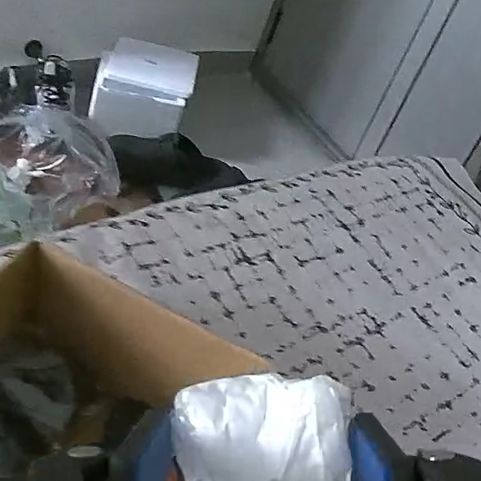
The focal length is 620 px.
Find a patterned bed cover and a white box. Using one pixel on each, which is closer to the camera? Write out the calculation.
Patterned bed cover: at (379, 273), depth ≈ 51.7 cm
White box: at (143, 84), depth ≈ 121.0 cm
Compare the depths: 51.7 < 121.0
Closer to the camera: patterned bed cover
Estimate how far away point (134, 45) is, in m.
1.319
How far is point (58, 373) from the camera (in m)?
0.320
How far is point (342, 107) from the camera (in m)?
1.455
